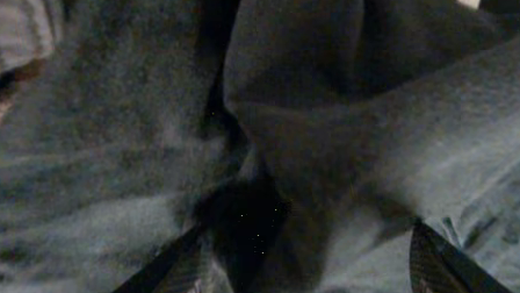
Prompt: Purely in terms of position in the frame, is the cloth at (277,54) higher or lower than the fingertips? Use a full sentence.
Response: In the frame, the cloth at (277,54) appears higher than the fingertips.

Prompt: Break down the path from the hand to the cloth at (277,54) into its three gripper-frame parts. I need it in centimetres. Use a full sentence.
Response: The gripper-frame move from the fingertips to the cloth at (277,54) is 1.0 cm left, 3.9 cm up and 3.6 cm forward.

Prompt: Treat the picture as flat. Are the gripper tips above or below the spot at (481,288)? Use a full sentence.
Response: In the picture, the gripper tips are above the spot at (481,288).

